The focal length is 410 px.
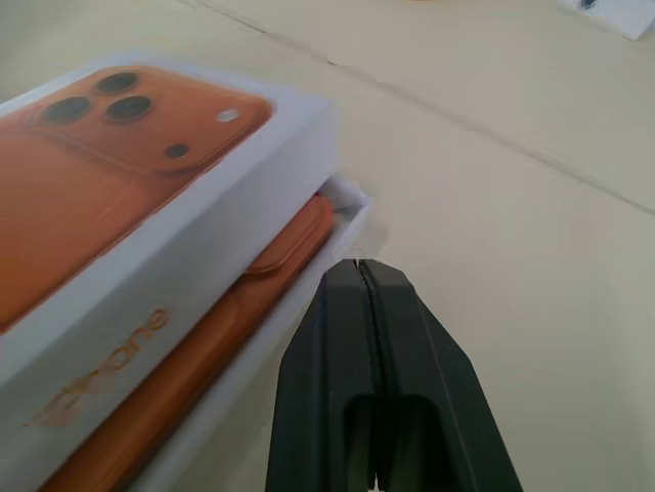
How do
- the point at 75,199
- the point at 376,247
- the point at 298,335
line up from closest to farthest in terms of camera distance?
the point at 298,335 < the point at 75,199 < the point at 376,247

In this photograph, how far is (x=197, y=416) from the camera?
94 millimetres

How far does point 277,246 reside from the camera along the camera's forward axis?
4.50 inches

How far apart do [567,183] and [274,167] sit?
0.162 meters

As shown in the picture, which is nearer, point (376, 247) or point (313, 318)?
point (313, 318)

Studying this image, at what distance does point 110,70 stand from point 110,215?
2.64 inches

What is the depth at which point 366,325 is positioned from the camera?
0.224ft

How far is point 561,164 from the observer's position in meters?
0.210

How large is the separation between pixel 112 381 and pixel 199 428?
22 mm

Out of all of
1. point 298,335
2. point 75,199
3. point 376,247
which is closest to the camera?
point 298,335

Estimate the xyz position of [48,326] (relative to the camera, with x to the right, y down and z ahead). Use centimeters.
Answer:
(-5.3, 1.6, 7.7)

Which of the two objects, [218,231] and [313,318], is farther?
[218,231]

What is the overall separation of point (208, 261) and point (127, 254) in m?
0.019

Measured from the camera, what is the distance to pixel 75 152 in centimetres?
10.7

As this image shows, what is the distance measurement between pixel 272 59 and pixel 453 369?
0.705ft

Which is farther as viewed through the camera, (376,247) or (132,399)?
(376,247)

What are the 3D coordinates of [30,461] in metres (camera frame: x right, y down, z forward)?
(-0.056, 0.042, 0.077)

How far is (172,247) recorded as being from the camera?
9.1cm

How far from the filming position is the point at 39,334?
0.251ft

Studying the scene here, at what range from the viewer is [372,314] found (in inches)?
2.82

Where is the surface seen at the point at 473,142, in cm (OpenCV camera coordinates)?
(7.8, -5.3, 20.8)

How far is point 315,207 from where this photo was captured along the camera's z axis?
12.5cm

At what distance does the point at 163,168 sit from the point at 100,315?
0.041 metres
